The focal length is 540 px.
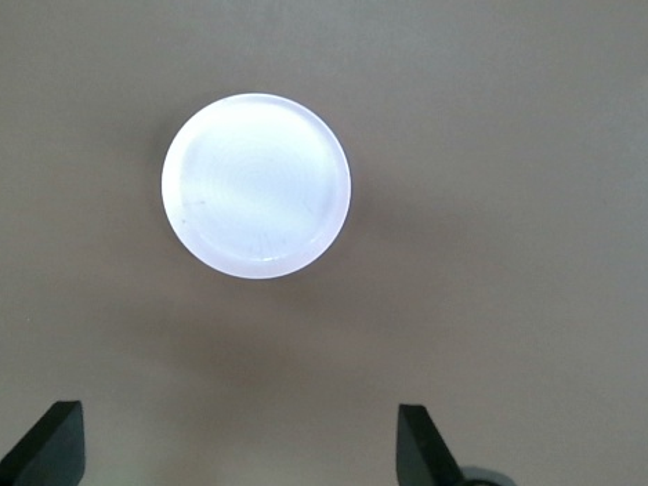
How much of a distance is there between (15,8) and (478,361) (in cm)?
59.1

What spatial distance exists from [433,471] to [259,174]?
0.429m

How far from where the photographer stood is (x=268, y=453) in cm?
62.9

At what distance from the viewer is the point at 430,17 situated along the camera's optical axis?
1.617 feet

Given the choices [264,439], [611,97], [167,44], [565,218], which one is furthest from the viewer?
[264,439]

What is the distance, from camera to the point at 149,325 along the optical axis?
22.55 inches

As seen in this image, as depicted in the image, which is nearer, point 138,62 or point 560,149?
point 138,62

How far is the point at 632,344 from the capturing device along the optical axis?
0.607 metres

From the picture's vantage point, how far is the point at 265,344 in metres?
0.586

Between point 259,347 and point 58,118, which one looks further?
point 259,347

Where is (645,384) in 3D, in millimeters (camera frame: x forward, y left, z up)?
(622, -354, -156)

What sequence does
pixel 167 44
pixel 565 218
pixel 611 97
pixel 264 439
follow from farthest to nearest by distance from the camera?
pixel 264 439
pixel 565 218
pixel 611 97
pixel 167 44

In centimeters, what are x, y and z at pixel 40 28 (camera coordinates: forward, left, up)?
(47.6, 26.8, 20.3)

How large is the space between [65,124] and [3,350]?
0.268 m

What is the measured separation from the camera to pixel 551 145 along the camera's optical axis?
21.09 inches

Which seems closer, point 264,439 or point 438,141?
point 438,141

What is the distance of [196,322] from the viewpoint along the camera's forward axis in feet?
1.884

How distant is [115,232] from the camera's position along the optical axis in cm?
53.9

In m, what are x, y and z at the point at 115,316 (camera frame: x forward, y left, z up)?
(0.568, 0.228, -0.081)

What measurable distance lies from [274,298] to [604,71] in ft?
1.282

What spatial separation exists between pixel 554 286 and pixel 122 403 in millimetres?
493

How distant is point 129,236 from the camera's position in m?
0.542

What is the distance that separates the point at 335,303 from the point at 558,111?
0.291 meters
